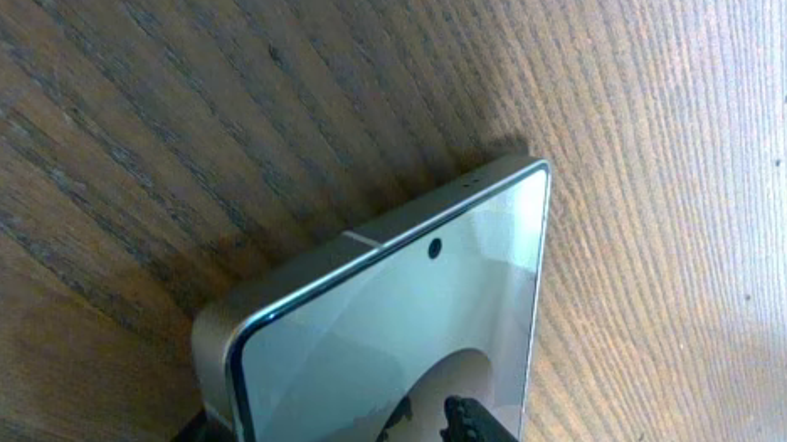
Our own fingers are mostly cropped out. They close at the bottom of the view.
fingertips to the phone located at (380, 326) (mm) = 22
